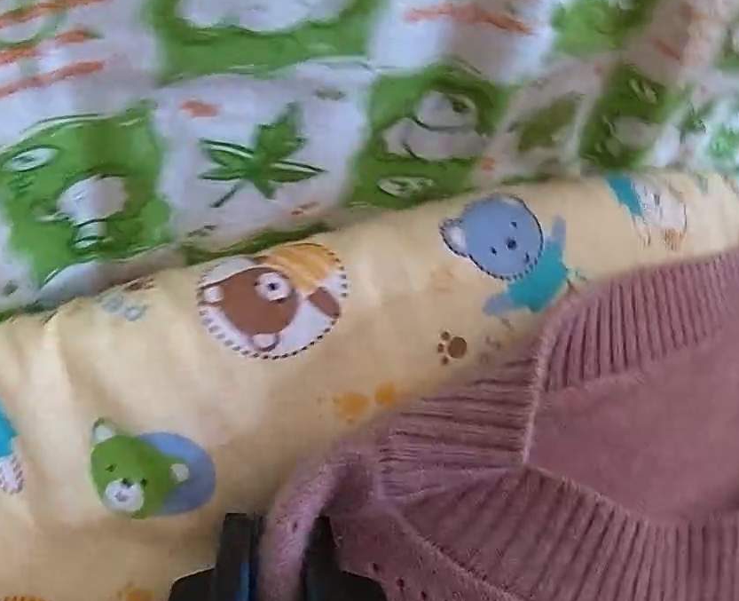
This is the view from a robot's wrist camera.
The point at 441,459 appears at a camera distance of 9.9cm.
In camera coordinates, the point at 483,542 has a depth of 9.2cm.
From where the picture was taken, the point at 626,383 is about 10.9cm away.
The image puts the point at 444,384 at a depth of 10.4cm.
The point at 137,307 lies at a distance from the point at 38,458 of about 3.9cm.
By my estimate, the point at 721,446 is 10.7cm from the camera.
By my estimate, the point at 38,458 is 9.4cm from the camera.
